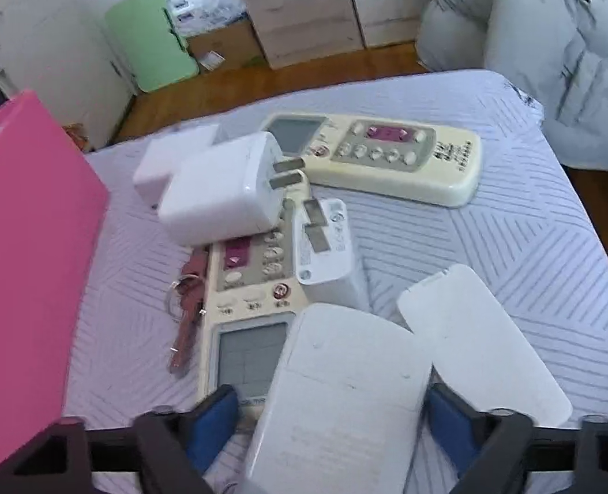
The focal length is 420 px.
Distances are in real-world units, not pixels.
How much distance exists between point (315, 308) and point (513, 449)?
0.094 metres

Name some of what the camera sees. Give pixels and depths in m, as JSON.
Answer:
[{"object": "smooth white slab", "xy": [338, 410], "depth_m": 0.134}]

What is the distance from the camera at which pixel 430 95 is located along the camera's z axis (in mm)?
278

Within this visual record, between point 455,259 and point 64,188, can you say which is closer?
point 455,259

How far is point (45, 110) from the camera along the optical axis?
24.7 centimetres

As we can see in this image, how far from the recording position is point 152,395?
0.631ft

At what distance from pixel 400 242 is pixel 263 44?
194.6 cm

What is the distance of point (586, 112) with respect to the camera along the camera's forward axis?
58.7 cm

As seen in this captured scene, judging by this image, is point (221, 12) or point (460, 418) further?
point (221, 12)

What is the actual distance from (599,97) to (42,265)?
764 millimetres

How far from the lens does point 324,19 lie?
5.806 feet

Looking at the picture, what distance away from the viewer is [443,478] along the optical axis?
13.3 cm

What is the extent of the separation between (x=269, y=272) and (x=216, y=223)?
1.37 inches

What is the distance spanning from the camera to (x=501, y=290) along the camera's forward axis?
0.175 m

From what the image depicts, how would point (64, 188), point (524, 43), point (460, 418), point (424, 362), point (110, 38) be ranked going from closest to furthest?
point (460, 418) < point (424, 362) < point (64, 188) < point (524, 43) < point (110, 38)

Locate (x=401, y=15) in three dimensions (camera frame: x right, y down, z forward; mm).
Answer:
(417, -1058, 1717)

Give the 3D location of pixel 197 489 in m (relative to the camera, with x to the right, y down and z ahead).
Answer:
(-0.018, 0.039, 0.061)

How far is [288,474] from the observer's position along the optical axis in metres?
0.122
